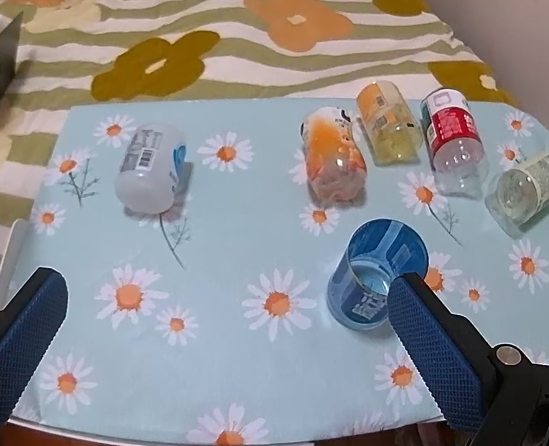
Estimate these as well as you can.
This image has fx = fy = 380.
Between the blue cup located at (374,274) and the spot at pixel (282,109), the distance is 24.6 cm.
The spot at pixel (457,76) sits 66.1 cm from the camera.
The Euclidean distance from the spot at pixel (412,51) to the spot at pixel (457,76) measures 19.9 cm.
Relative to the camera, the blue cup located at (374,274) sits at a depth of 33.3 cm.
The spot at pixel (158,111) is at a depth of 45.2 cm.
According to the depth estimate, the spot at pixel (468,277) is 36.1 cm from the camera.
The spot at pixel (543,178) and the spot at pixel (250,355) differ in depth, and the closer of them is the spot at pixel (250,355).
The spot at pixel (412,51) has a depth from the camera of 81.5 cm.
